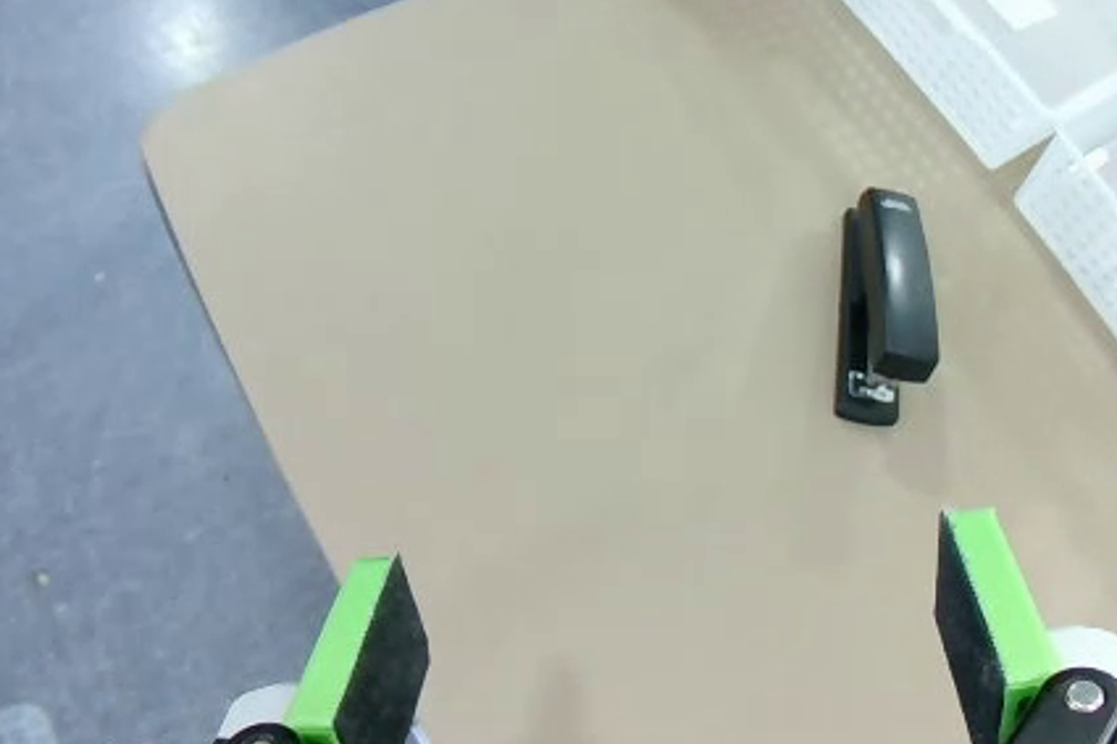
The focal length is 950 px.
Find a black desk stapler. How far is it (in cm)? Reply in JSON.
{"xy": [889, 308], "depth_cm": 42.4}
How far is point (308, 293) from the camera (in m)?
0.449
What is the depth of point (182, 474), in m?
1.256
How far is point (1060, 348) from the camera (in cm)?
49.4
